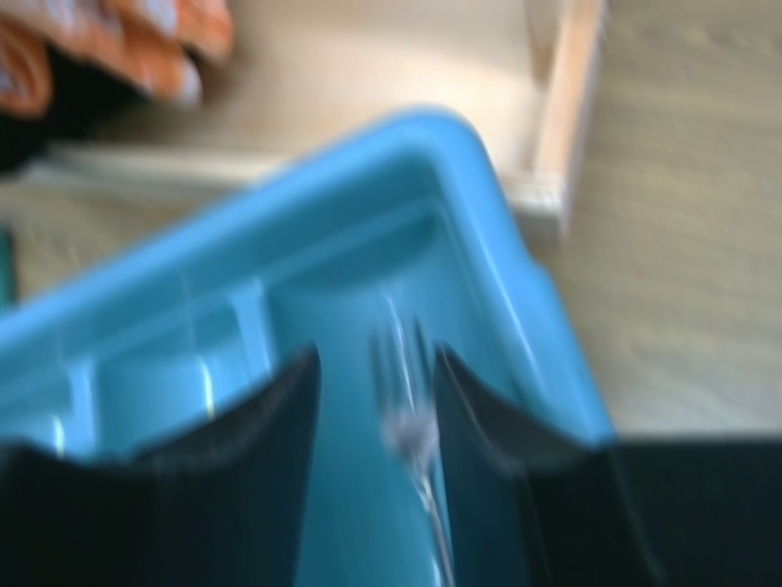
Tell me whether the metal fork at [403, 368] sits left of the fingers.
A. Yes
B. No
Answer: B
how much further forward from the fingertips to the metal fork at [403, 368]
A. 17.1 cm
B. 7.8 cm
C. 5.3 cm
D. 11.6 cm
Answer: C
